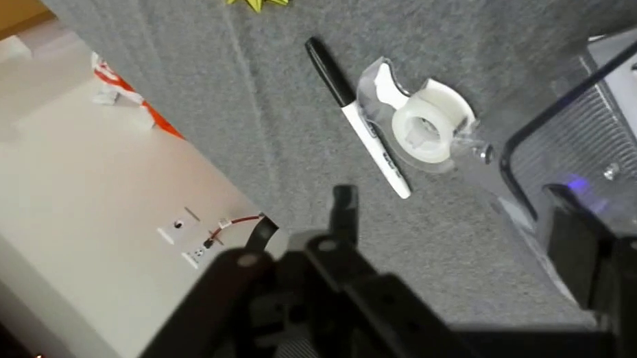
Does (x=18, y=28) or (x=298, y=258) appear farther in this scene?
(x=18, y=28)

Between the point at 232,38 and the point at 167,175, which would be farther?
the point at 167,175

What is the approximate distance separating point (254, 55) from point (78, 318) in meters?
1.393

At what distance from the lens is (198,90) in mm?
497

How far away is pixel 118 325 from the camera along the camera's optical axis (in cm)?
157.4

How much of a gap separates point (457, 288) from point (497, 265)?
0.198ft

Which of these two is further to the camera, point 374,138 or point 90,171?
point 90,171

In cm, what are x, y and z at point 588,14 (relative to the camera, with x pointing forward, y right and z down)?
(21.5, 12.2, -7.4)

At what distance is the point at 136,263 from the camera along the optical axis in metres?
1.672

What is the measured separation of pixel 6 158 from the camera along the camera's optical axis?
1.656 m

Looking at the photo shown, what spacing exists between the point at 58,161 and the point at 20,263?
34.9cm

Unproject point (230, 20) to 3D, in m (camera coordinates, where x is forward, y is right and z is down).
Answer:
(0.395, -0.068, -0.123)

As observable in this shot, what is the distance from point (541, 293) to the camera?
348mm

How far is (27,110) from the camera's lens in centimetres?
174.3

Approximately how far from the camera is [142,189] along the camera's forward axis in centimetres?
179.2

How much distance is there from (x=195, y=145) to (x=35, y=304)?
3.935ft

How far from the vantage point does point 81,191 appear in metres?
1.709
